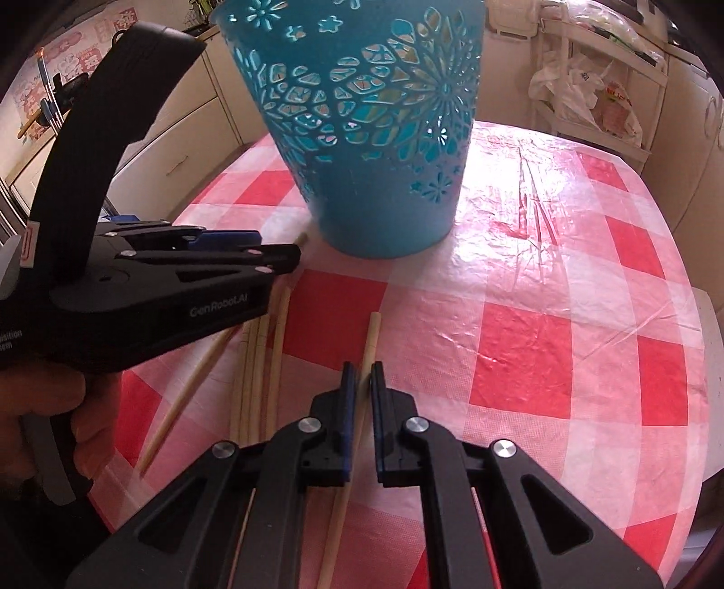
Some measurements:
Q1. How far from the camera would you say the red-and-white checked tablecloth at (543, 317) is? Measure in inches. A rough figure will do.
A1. Estimated at 5 inches.

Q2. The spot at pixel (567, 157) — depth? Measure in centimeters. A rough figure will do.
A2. Depth: 21 centimeters.

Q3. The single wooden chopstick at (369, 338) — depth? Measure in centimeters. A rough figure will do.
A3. Its depth is about 14 centimeters.

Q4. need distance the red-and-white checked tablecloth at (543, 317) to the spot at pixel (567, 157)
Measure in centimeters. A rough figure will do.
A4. Roughly 22 centimeters.

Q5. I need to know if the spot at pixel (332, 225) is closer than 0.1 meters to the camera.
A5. no

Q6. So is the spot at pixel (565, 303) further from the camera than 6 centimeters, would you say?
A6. yes

